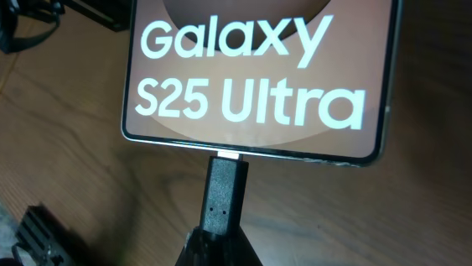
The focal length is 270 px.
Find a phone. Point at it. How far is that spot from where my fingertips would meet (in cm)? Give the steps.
Where the fingertips would meet: at (207, 250), depth ≈ 9.5 cm
Phone: at (259, 74), depth ≈ 7.9 cm
Forward = object depth − fingertip depth = 7.9 − 9.5 = -1.6 cm
Right of the fingertips ≈ 1.5 cm
Down from the fingertips ≈ -5.7 cm
Total distance = √(forward² + right² + down²) = √((-1.6)² + 1.5² + (-5.7)²) = 6.1 cm
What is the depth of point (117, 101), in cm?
47.0
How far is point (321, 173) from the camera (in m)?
0.293
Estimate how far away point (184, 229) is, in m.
0.355
